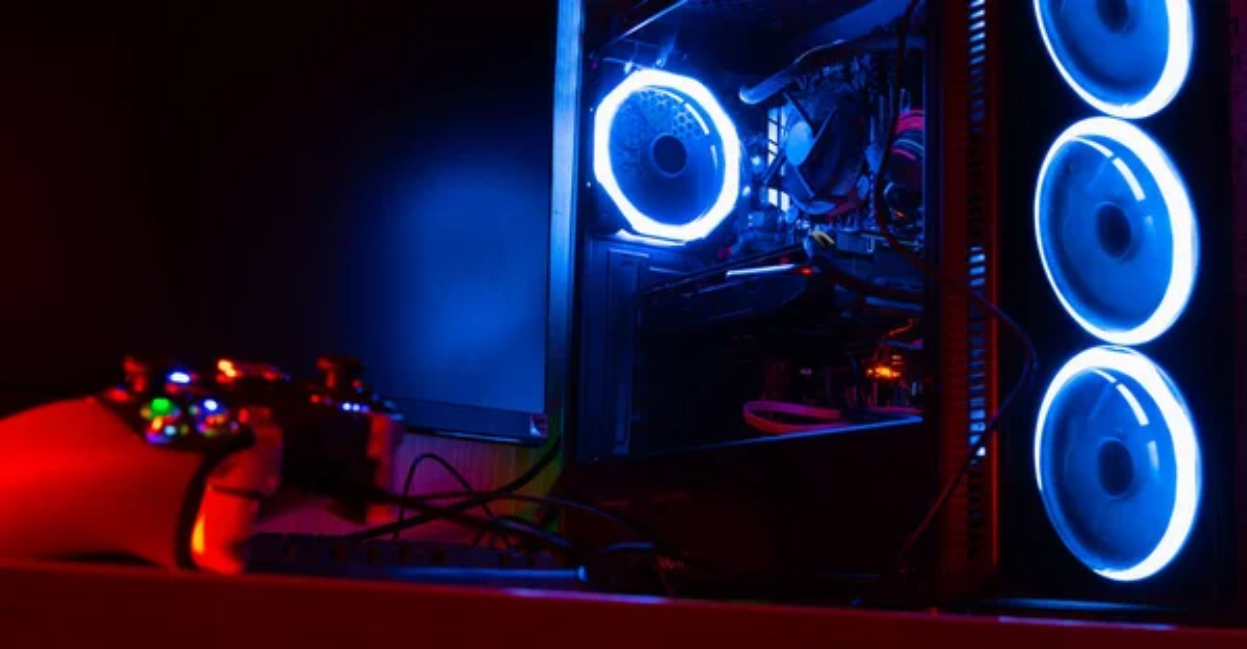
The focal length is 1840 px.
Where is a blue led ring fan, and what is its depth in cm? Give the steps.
Pixel: (1117, 462)
Edges: (1100, 348), (1135, 579)
Apparent size = sqrt((1135 - 1100)^2 + (579 - 348)^2) = 234 px
True size ≈ 11.7 cm
Distance from the camera = focal length * true size / apparent size = 1840 * 11.7 / 234 = 92.0 cm
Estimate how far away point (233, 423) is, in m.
0.65
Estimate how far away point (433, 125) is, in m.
0.92
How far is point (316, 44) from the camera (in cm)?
85.9
